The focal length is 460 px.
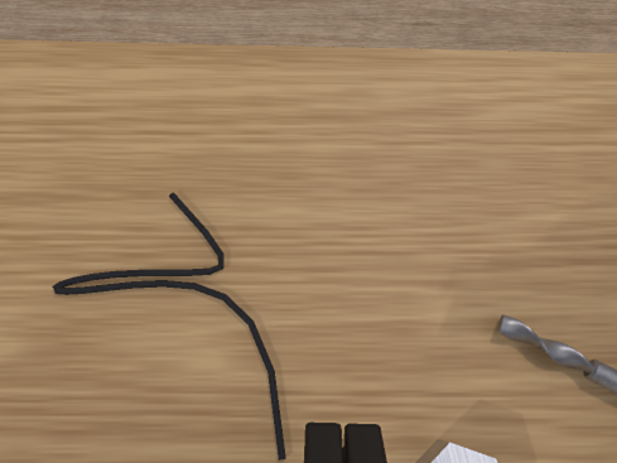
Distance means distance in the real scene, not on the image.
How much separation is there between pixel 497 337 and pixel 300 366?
0.091 meters

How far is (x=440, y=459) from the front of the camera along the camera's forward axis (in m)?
0.175

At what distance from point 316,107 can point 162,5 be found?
1.460m

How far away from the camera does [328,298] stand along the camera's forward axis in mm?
213

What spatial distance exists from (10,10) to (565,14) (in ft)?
5.830

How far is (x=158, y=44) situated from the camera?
26.1 centimetres

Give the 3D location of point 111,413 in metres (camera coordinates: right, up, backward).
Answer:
(-0.083, -0.077, -0.194)

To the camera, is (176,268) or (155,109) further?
(155,109)

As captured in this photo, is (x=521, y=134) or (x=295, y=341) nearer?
(x=295, y=341)

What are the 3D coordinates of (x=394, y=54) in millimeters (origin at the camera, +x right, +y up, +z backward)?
(49, 101, -263)

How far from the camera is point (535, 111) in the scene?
0.826ft

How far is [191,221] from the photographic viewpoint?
22.3 centimetres

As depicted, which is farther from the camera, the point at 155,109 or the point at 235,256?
the point at 155,109

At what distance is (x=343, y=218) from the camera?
0.227 metres

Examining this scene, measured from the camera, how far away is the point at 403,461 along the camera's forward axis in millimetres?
190

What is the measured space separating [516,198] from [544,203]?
0.014 metres

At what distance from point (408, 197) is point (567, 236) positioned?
0.266 ft

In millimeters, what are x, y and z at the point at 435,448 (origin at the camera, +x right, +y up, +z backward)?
(52, -88, -184)

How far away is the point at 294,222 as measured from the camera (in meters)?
0.226

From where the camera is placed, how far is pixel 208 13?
4.795 feet

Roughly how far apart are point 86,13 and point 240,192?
1538mm
